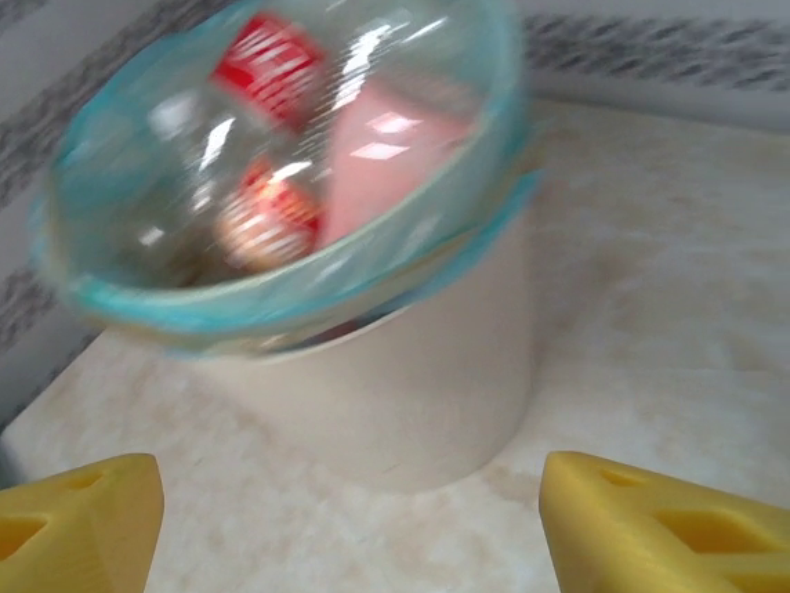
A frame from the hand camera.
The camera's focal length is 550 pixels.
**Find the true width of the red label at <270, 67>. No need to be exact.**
5 cm

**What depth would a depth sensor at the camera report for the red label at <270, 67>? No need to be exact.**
30 cm

